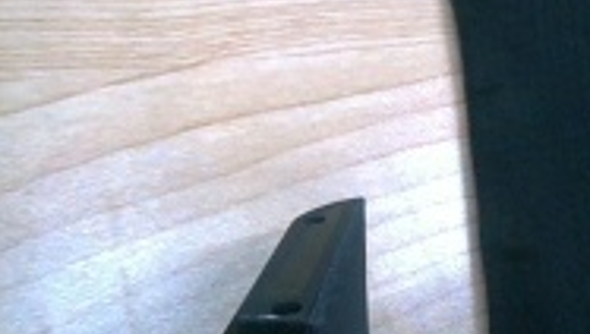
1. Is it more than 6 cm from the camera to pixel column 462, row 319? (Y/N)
Y.
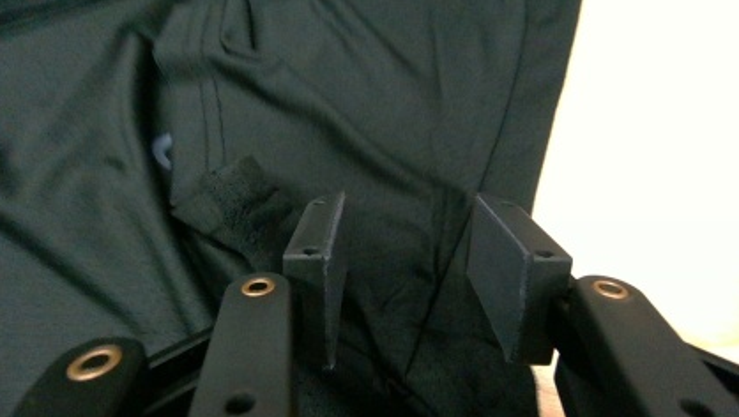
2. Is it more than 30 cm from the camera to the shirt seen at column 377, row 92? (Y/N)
N.
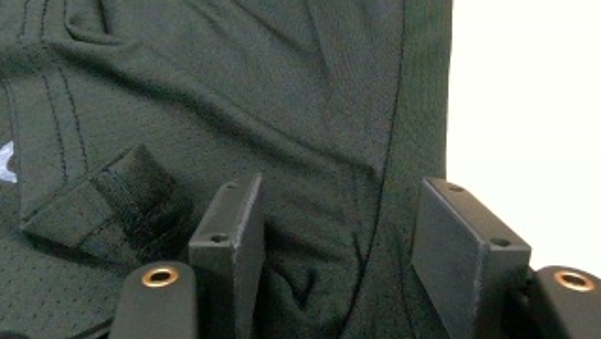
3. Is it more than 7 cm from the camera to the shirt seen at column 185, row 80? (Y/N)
Y.
